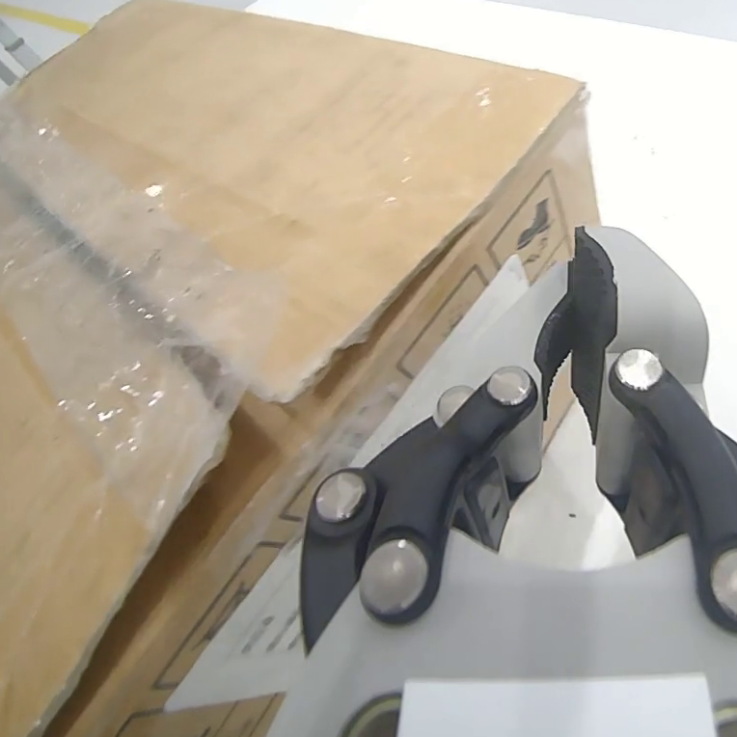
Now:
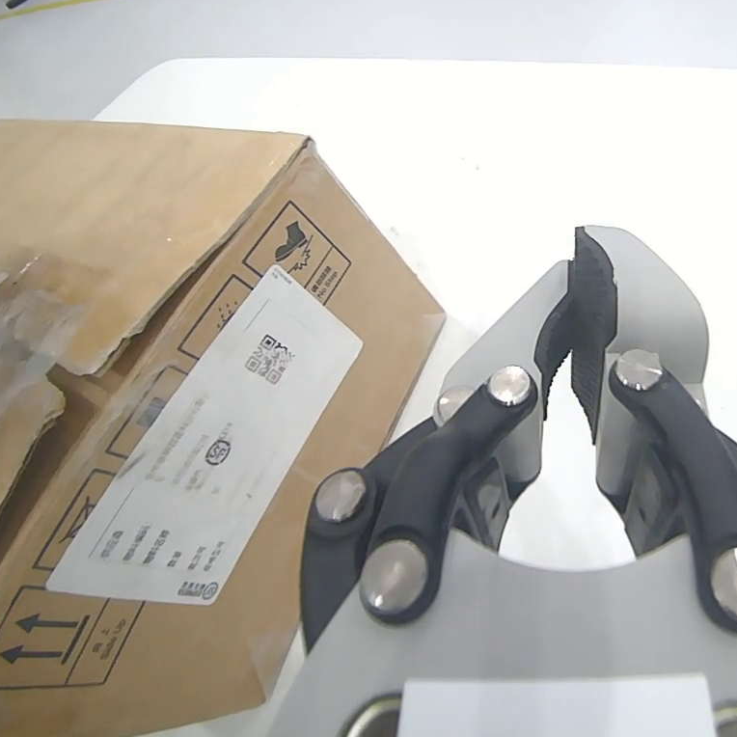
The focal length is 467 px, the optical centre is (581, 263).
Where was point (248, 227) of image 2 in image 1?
[503, 200]
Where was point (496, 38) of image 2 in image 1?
[614, 10]
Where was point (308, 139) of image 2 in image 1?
[582, 86]
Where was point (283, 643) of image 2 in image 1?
hidden
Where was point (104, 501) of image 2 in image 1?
[262, 583]
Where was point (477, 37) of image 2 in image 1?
[596, 6]
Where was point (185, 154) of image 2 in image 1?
[401, 77]
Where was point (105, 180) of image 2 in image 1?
[286, 92]
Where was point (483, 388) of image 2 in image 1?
on the gripper
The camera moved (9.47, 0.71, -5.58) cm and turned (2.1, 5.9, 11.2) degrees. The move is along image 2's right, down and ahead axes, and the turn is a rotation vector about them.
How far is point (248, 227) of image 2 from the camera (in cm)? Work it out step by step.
Match in image 1: (503, 200)
Lens distortion: small
Corrected for the turn = (503, 200) rotated by (-2.1, -5.9, -11.2) degrees = (444, 237)
Disparity in x = 444 - 248 = 196 px
Pixels from centre = 444 - 581 = -137 px
Depth = (focal length * move right - pixels from centre * move ahead) / disparity = (467 * 9.47 - (-137) * (-5.58)) / 196 = (4422.49 - 764.46) / 196 = 3658.03 / 196 = 18.7 cm
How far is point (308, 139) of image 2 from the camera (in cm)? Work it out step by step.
Match in image 1: (582, 86)
Lens distortion: small
Corrected for the turn = (582, 86) rotated by (-2.1, -5.9, -11.2) degrees = (502, 112)
Disparity in x = 502 - 308 = 194 px
Pixels from centre = 502 - 581 = -79 px
Depth = (focal length * move right - pixels from centre * move ahead) / disparity = (467 * 9.47 - (-79) * (-5.58)) / 194 = (4422.49 - 440.82) / 194 = 3981.67 / 194 = 20.5 cm
